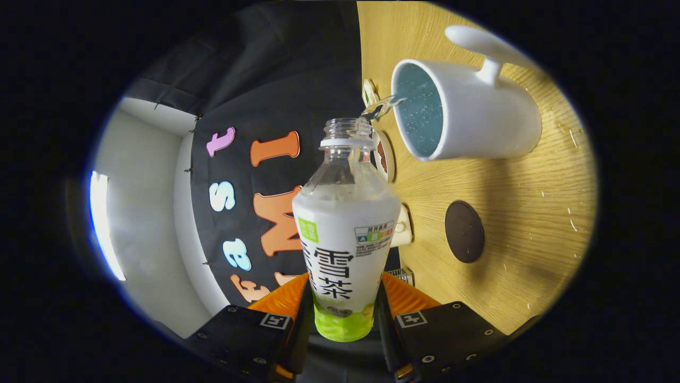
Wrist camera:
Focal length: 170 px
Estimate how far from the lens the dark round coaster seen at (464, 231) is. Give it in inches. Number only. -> 7.9
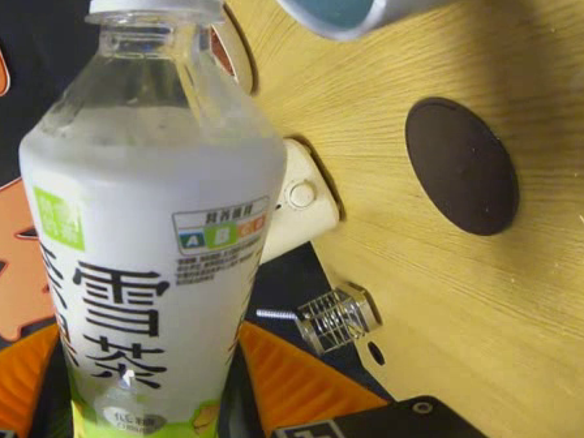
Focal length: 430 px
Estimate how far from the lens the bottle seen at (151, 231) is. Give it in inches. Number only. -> 3.0
